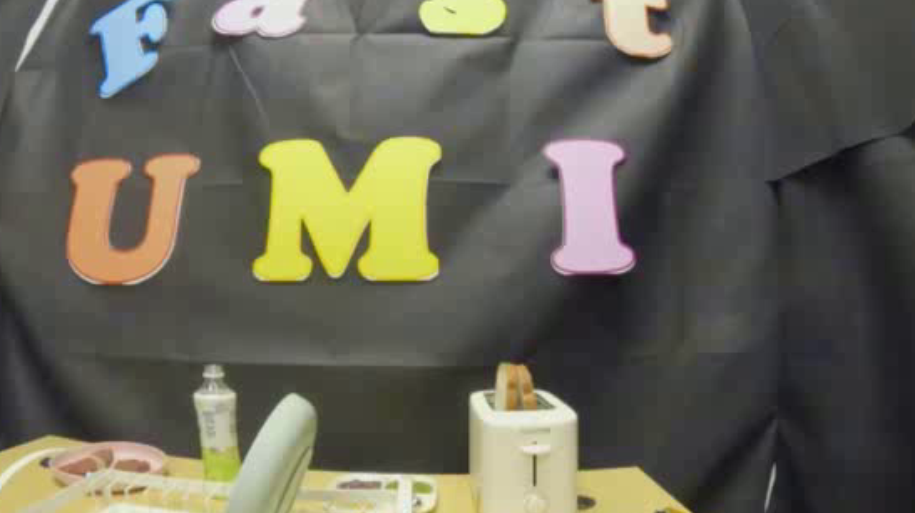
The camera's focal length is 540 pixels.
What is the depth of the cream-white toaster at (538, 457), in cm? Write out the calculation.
Real size: about 12.9 cm
Edges: (469, 457), (576, 457)
Size in the image = 576 - 469 = 107 px
Depth = focal length * real size / size in the image = 540 * 12.9 / 107 = 65.1 cm
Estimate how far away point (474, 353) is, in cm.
96.4
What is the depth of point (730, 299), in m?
1.040
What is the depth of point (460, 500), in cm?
71.5
